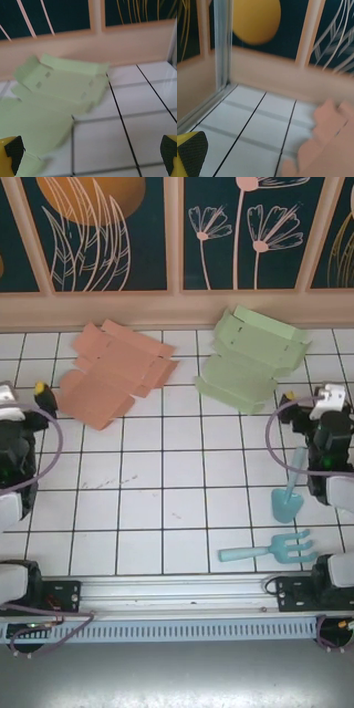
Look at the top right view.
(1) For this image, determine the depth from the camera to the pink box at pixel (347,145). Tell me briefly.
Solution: That's 0.377 m.
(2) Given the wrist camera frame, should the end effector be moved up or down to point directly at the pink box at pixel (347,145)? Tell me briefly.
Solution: Down from the camera's view.
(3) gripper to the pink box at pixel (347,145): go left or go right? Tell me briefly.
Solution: right
